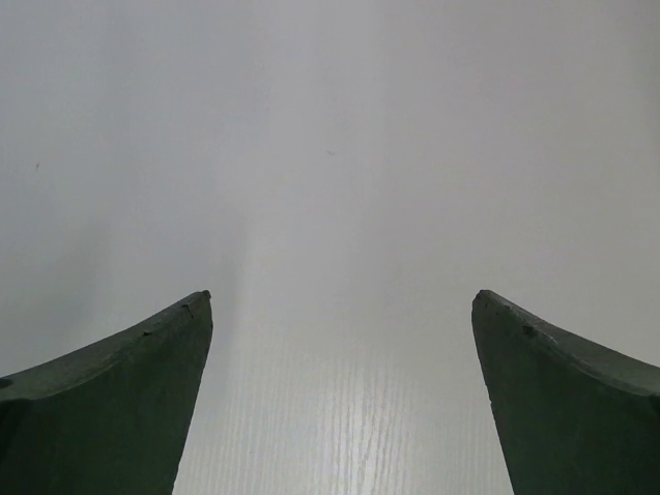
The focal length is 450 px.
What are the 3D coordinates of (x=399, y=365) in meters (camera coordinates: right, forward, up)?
(0.045, 0.287, -0.076)

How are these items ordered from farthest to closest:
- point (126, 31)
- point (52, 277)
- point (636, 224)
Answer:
point (636, 224) → point (126, 31) → point (52, 277)

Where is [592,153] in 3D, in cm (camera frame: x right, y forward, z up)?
(24.2, 40.0, 8.6)

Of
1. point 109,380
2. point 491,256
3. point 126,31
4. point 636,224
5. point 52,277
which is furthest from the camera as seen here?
point 636,224

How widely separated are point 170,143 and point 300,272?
0.114 m

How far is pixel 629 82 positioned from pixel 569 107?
105mm

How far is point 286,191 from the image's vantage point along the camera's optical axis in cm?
29.4

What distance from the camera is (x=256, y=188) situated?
288 millimetres

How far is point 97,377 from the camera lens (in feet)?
0.271

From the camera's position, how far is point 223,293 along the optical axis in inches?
10.40

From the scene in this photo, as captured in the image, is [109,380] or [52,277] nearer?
[109,380]

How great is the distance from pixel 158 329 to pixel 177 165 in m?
0.188

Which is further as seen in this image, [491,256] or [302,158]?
[491,256]

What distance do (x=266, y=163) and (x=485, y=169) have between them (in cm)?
17.6

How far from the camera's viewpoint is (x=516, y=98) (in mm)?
388

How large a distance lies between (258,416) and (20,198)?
176 millimetres

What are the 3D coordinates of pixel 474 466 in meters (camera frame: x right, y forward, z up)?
(0.094, 0.284, -0.142)

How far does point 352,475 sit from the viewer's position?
0.260 meters

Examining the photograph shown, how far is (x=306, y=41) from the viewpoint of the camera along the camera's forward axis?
1.089 feet

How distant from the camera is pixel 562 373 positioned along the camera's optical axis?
0.086 meters

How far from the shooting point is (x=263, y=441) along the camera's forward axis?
25.0cm

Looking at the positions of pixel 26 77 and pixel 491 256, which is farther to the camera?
pixel 491 256

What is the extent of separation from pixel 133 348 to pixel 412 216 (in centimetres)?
24.8
